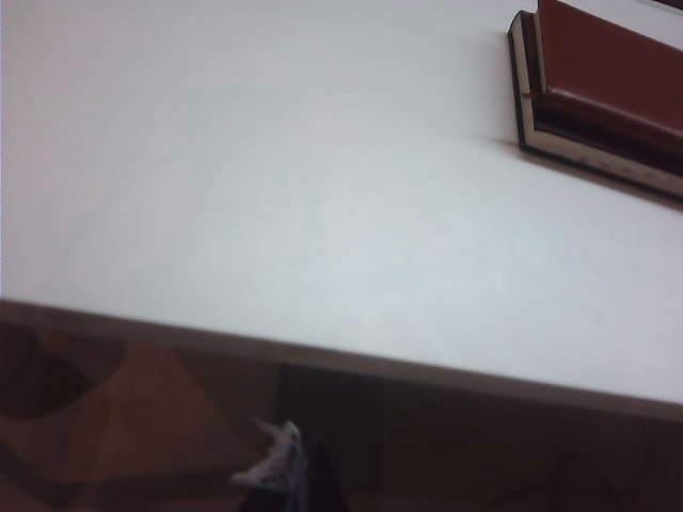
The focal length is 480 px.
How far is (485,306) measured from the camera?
28.3cm

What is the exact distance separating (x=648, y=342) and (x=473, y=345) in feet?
0.400

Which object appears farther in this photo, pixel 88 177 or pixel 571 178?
pixel 571 178

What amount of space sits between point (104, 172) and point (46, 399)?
79.0 cm

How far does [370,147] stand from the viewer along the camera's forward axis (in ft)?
1.099

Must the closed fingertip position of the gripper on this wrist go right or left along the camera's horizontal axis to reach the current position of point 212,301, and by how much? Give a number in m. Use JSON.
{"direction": "left", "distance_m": 0.059}

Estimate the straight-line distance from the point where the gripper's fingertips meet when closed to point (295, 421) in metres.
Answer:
0.922

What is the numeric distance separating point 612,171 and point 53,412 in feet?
3.084

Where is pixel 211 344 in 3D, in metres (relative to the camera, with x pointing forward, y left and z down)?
(0.240, 0.069, 0.043)

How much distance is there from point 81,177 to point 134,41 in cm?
12.7

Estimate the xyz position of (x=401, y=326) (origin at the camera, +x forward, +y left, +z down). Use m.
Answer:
(0.259, -0.027, 0.037)

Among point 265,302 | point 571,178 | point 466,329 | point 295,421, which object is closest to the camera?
point 265,302

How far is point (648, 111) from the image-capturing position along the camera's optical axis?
373mm

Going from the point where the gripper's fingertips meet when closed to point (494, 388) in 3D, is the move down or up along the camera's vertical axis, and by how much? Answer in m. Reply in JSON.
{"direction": "down", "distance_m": 0.036}

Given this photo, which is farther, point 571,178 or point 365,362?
point 571,178

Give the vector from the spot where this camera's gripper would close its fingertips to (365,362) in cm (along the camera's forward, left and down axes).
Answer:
(15.7, -1.7, 1.7)

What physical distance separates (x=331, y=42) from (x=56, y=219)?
253 mm

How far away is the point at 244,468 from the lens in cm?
89.5

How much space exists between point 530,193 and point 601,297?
88 mm

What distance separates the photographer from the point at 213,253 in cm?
25.5

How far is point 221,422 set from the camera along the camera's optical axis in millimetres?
929

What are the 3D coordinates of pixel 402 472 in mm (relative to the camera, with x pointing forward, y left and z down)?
(952, -102, 421)

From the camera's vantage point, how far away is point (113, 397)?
0.903 m

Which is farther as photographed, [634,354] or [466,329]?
[634,354]

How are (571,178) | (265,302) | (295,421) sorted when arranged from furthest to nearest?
(295,421) > (571,178) > (265,302)

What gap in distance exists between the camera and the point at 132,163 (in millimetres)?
274

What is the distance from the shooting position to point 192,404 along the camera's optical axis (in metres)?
0.932
